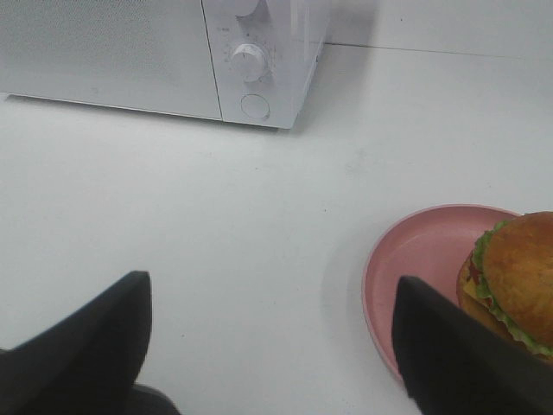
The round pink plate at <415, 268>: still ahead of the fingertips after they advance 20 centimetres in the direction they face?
yep
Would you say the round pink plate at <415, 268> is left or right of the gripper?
right
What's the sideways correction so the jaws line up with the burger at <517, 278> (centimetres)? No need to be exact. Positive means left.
-16
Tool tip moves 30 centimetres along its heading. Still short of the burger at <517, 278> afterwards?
nope
